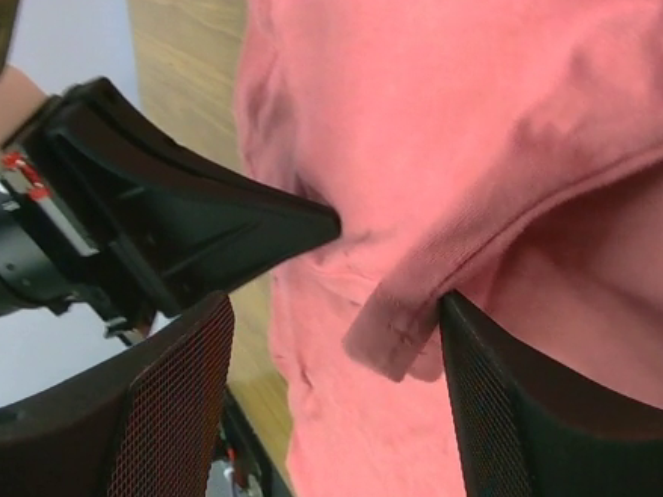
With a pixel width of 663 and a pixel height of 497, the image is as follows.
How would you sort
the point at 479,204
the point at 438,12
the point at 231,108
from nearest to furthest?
the point at 479,204 < the point at 438,12 < the point at 231,108

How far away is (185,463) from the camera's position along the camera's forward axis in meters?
0.112

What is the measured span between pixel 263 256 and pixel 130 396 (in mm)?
174

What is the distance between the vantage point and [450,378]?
139mm

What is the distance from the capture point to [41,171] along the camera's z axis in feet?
0.712

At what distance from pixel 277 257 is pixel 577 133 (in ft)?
0.505

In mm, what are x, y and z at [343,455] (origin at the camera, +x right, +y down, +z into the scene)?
(6, 107, 313)

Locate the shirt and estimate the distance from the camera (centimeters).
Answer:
[503,58], 15.5 centimeters

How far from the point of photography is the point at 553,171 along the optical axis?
0.137 metres

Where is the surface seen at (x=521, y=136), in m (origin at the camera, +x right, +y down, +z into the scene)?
(0.048, -0.028, 0.147)

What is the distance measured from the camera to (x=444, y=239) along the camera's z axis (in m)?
0.148

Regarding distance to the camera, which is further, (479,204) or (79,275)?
(79,275)

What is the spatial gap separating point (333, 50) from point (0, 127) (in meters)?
0.125

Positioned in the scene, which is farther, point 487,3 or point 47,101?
point 47,101

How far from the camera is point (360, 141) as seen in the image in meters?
0.224

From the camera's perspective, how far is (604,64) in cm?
12.5

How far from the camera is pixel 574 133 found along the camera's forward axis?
13.4 centimetres

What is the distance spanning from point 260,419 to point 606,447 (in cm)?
44.0
